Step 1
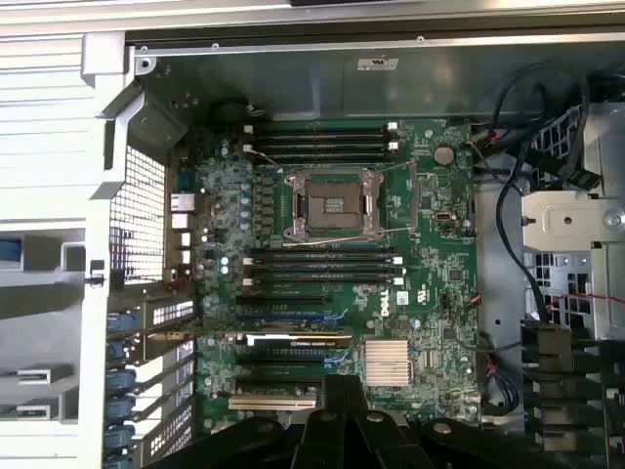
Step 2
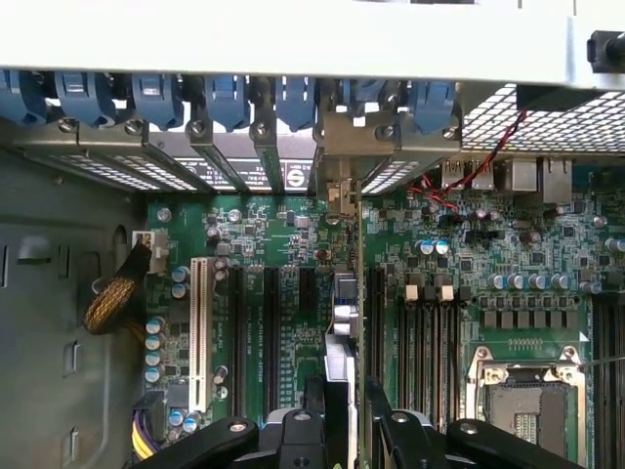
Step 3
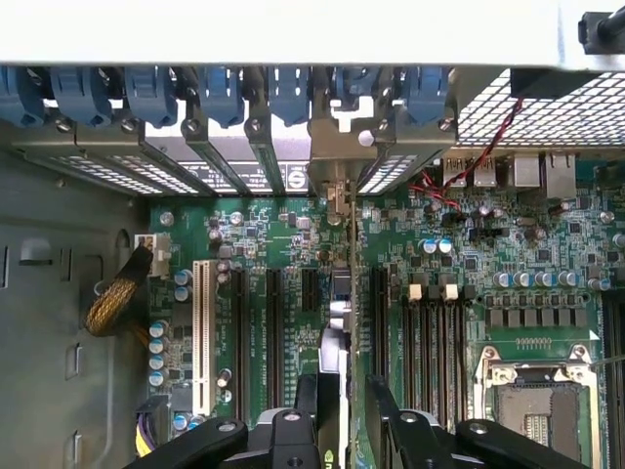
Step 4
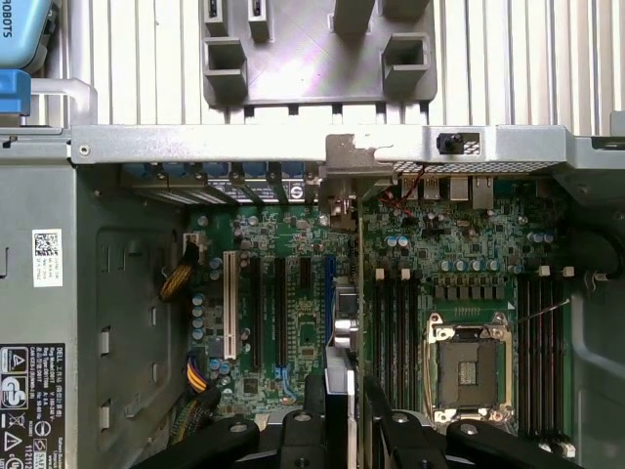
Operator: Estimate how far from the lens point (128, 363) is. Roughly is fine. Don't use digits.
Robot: Twenty-two centimetres.
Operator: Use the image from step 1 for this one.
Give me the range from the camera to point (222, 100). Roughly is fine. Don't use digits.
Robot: Thirty-six centimetres.
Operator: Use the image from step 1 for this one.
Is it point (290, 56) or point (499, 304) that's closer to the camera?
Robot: Point (290, 56).
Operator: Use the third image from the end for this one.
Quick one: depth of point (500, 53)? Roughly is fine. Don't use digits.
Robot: Eight centimetres.
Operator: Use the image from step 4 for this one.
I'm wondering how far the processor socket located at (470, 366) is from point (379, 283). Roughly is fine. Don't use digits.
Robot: Ten centimetres.
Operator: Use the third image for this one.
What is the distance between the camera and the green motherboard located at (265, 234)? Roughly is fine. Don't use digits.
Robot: Twenty-three centimetres.
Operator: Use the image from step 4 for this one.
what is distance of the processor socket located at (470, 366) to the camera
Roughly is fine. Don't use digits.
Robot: Thirty-two centimetres.
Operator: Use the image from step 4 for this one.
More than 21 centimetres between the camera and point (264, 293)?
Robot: Yes.
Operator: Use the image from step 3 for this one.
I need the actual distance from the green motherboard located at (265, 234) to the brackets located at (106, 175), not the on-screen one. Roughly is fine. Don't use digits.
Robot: Nine centimetres.
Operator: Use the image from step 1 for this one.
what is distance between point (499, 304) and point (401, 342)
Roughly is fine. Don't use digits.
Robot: Eleven centimetres.
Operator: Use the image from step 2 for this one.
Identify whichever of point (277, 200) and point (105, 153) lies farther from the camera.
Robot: Point (277, 200).
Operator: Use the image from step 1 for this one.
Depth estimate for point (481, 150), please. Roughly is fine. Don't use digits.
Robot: Thirty-nine centimetres.
